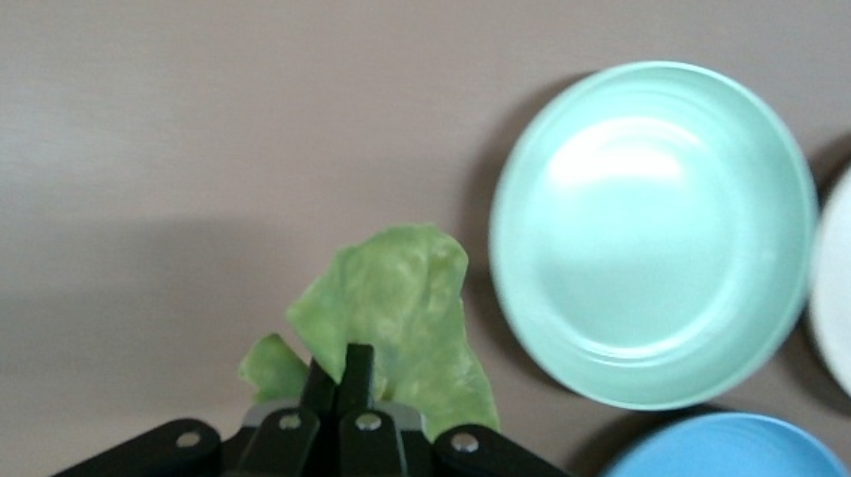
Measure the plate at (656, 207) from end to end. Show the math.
Physical size ≈ 19.5 cm
Opposite edges: (630, 406), (672, 62)
Size in pixels = √((672 − 630)² + (406 − 62)²) = 347 px
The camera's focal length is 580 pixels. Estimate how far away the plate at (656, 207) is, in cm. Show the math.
Distance = focal length × physical size ÷ size in pixels = 580 × 19.5 ÷ 347 = 32.6 cm
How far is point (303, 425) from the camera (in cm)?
11.6
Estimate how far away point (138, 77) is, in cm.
30.4
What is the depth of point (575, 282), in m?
0.334
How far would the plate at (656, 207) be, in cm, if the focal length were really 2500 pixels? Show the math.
Distance = focal length × physical size ÷ size in pixels = 2500 × 19.5 ÷ 347 = 140.5 cm
